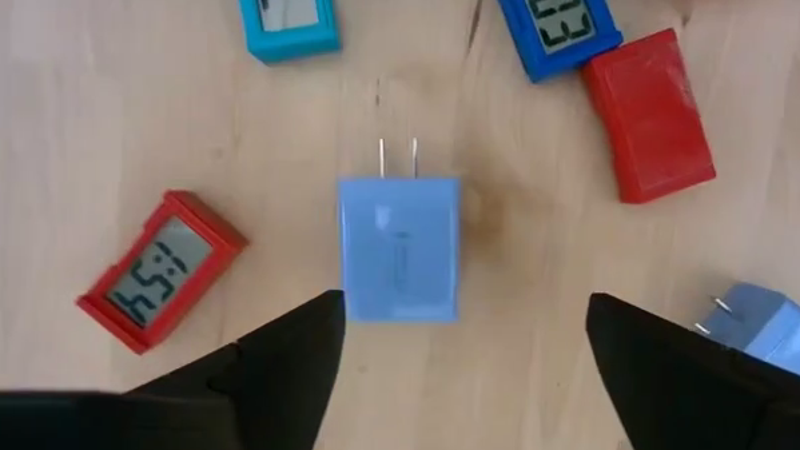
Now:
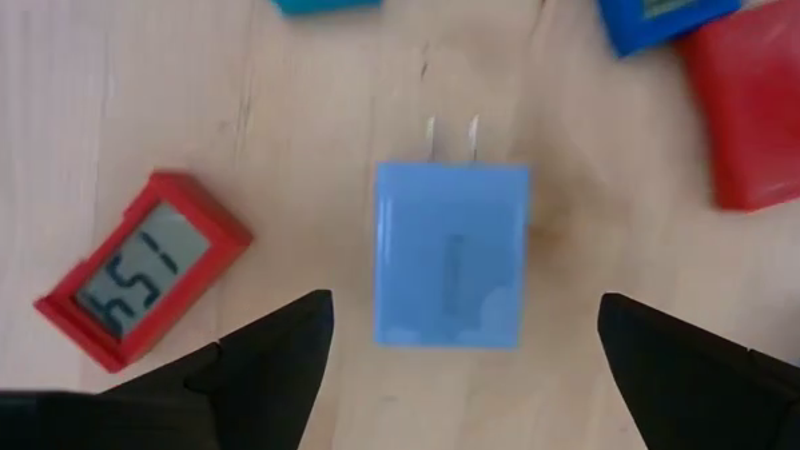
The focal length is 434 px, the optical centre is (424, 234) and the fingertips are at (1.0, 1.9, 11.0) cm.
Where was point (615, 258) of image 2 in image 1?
[542, 244]
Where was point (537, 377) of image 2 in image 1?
[483, 345]
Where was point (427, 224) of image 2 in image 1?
[378, 227]
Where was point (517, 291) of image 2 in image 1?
[454, 275]
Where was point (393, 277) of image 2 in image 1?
[355, 271]
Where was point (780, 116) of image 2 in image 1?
[661, 127]
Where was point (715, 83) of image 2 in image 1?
[609, 103]
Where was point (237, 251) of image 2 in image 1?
[235, 253]
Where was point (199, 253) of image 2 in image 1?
[204, 256]
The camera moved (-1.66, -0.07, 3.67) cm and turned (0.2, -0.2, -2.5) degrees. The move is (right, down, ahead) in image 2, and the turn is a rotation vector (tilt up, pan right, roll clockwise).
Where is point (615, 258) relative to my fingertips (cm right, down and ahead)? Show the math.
In image 1: (542, 244)
Lens distortion: small
Without the rotation = (542, 244) rotated by (-0.2, 0.2, 2.5) degrees = (543, 251)
Disparity in x = 543 - 615 = -72 px
Pixels from centre = 543 - 424 = 119 px
Depth = (focal length * move right - pixels from centre * move ahead) / disparity = (434 * (-1.66) - 119 * 3.67) / (-72) = (-720.44 - 436.73) / (-72) = -1157.17 / (-72) = 16.1 cm
Right of the camera = (x - centre x) * depth / focal length = (615 - 424) * 16.1 / 434 = 7.1 cm
Down from the camera = (y - centre y) * depth / focal length = (258 - 234) * 16.1 / 434 = 0.9 cm
From the fingertips = (right, down, depth) - fingertips = (7.1, 0.9, 16.1) - (1.0, 1.9, 11.0) = (6.1, -1.0, 5.1) cm
If I closed now, would that point be between the fingertips? no
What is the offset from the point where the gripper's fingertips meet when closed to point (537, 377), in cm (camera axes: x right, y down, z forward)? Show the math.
In image 1: (483, 345)
Lens distortion: small
Without the rotation = (483, 345) rotated by (-0.2, 0.2, 2.5) degrees = (480, 349)
Disparity in x = 480 - 537 = -57 px
Pixels from centre = 480 - 424 = 56 px
Depth = (focal length * move right - pixels from centre * move ahead) / disparity = (434 * (-1.66) - 56 * 3.67) / (-57) = (-720.44 - 205.52) / (-57) = -925.96 / (-57) = 16.2 cm
Right of the camera = (x - centre x) * depth / focal length = (537 - 424) * 16.2 / 434 = 4.2 cm
Down from the camera = (y - centre y) * depth / focal length = (377 - 234) * 16.2 / 434 = 5.3 cm
From the fingertips = (right, down, depth) - fingertips = (4.2, 5.3, 16.2) - (1.0, 1.9, 11.0) = (3.2, 3.4, 5.2) cm
If I closed now, would that point be between the fingertips? no
